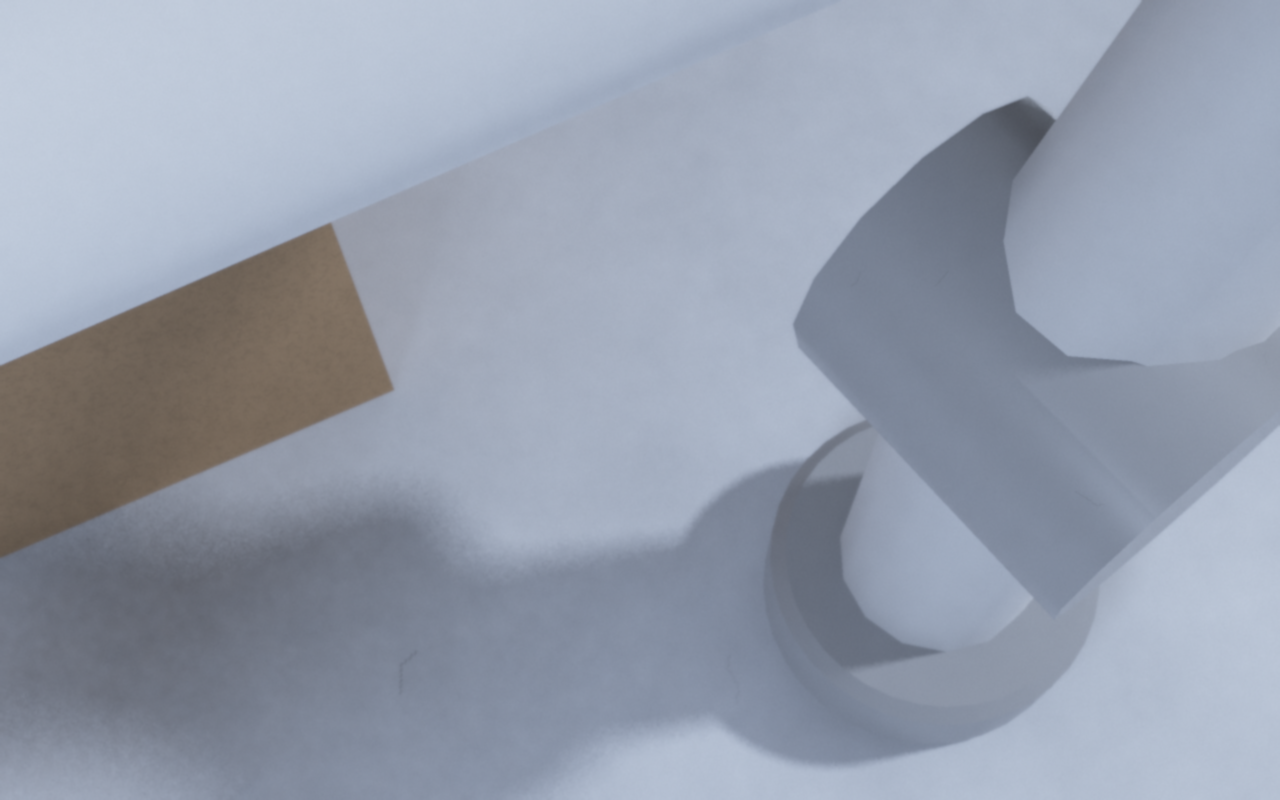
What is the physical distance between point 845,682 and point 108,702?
0.698 feet

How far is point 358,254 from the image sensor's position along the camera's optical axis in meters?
0.50

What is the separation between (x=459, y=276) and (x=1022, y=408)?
0.26 meters

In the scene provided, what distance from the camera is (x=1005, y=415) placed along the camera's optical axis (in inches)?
10.75

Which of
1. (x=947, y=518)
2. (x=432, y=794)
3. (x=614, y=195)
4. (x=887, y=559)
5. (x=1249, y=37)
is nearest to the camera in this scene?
(x=1249, y=37)

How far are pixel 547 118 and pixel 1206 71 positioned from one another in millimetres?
124

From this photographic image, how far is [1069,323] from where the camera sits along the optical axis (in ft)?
0.87

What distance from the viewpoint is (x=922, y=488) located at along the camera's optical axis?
0.33 metres

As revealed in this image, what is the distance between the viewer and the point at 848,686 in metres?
0.41

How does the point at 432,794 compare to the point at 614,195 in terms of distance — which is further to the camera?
the point at 614,195

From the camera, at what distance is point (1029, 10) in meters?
0.54

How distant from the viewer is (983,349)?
273mm

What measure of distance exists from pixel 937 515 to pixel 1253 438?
7.3 cm

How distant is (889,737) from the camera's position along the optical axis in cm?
43.1

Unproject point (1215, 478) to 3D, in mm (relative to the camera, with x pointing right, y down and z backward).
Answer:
(113, 15, -298)

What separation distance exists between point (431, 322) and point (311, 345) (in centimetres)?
6.4

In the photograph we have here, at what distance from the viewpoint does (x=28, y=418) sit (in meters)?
0.40

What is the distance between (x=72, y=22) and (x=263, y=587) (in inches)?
13.56

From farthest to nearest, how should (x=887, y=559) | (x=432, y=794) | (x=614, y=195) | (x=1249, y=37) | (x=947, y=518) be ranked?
(x=614, y=195) > (x=432, y=794) > (x=887, y=559) > (x=947, y=518) > (x=1249, y=37)

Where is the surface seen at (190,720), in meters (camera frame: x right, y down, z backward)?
(-0.130, 0.093, -0.439)

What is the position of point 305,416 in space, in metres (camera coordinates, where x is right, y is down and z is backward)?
(-0.103, 0.005, -0.468)

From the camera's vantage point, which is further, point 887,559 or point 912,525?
point 887,559

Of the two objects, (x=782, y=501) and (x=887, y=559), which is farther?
(x=782, y=501)
